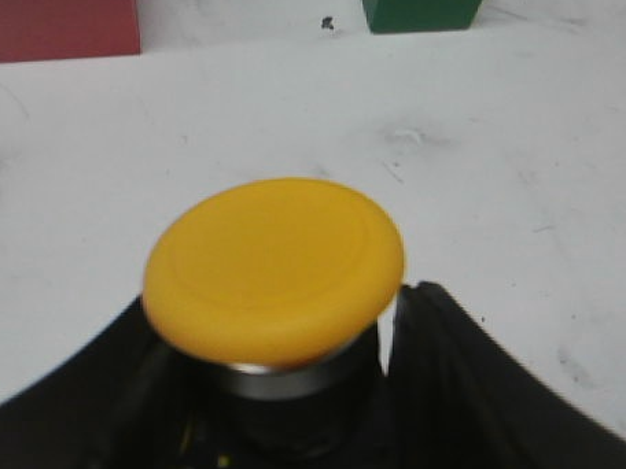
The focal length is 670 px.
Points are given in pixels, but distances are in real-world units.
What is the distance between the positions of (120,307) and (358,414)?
0.482ft

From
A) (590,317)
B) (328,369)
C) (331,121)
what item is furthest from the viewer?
(331,121)

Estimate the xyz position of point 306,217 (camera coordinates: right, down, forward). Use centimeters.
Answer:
(-0.1, -0.3, 10.4)

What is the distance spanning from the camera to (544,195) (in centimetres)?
27.7

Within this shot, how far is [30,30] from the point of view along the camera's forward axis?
260mm

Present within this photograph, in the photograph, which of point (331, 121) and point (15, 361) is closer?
point (15, 361)

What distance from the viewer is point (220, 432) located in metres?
0.11

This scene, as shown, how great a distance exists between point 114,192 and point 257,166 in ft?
0.18

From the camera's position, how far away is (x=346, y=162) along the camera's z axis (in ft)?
0.90

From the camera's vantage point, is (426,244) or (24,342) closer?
(24,342)

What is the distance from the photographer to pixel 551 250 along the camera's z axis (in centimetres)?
26.6

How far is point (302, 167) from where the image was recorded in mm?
270

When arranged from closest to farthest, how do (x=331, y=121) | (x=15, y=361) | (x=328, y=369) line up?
(x=328, y=369) < (x=15, y=361) < (x=331, y=121)

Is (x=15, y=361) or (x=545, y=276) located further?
(x=545, y=276)

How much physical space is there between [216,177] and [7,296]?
0.08 m

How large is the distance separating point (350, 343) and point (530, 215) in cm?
19.2

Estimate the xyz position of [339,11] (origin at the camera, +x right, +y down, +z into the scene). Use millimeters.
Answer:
(13, -104, 308)

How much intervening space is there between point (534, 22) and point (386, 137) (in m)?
0.10

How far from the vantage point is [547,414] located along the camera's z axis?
0.08m

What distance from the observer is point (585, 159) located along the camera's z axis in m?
0.29

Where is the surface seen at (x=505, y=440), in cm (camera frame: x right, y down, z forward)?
(2.2, 2.3, 7.8)

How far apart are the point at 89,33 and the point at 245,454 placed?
0.694 ft

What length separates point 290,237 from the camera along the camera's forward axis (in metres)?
0.10
